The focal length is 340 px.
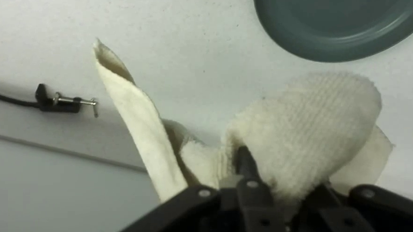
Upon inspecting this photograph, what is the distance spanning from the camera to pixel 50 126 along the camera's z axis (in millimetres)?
709

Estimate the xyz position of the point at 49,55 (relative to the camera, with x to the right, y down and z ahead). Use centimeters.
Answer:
(-29.4, -11.5, 64.1)

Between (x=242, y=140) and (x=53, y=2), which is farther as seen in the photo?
(x=53, y=2)

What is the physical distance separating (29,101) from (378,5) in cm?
67.3

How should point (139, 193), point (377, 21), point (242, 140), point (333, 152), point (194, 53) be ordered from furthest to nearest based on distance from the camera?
point (139, 193) > point (194, 53) > point (377, 21) > point (242, 140) > point (333, 152)

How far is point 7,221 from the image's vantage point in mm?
576

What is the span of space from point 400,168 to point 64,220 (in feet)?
2.272

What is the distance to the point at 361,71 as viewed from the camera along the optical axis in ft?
1.937

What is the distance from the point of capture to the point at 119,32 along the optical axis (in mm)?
590

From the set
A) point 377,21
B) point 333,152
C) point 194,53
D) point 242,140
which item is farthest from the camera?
point 194,53

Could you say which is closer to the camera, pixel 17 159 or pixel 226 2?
pixel 226 2

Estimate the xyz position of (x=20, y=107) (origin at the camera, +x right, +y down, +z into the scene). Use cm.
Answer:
(-39.6, -1.9, 72.1)

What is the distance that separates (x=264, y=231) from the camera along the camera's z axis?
93 millimetres

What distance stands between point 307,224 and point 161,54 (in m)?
0.532

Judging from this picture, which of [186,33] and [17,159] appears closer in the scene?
[186,33]

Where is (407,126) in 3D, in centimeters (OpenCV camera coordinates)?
(38.3, 2.1, 66.8)

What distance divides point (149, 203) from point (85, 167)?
14.6cm

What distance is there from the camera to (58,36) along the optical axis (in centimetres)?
61.1

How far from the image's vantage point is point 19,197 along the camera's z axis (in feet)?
1.984

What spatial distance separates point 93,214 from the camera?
0.617 m

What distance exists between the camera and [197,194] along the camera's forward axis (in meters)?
0.118

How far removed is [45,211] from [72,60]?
28.3cm

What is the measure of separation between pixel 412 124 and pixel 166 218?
68.9 centimetres
